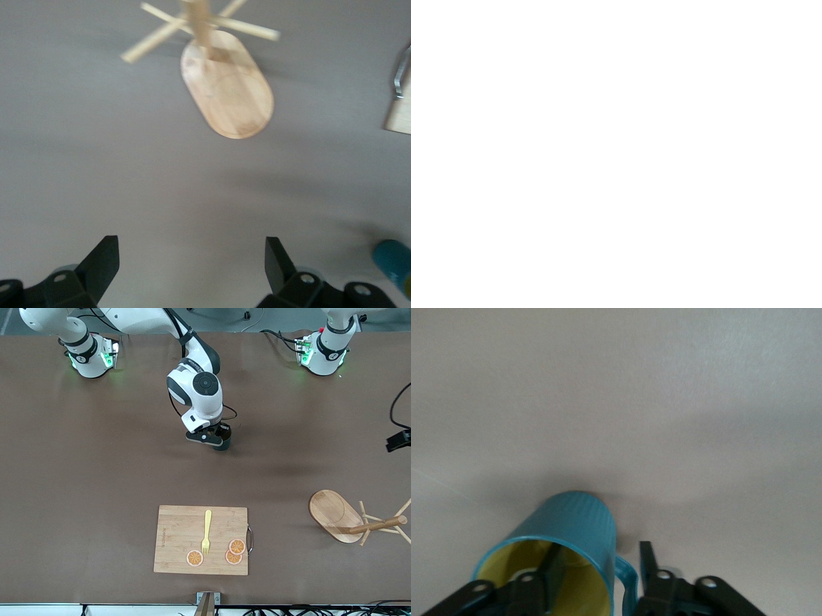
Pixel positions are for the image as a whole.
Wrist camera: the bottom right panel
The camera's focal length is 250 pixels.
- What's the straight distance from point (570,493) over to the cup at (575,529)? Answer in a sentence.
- My estimate is 5.5 cm.
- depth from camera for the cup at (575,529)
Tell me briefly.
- Roughly 14.4 cm from the viewpoint.
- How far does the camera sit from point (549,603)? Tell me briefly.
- Somewhere near 12.1 cm.
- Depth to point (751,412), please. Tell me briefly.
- Estimated at 18.9 cm.
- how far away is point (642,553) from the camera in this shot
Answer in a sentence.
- That's 14.0 cm.
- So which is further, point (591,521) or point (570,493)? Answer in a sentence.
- The farther one is point (570,493).
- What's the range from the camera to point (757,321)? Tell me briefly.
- Around 18.0 cm.
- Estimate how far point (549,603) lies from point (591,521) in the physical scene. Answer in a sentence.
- My estimate is 5.3 cm.
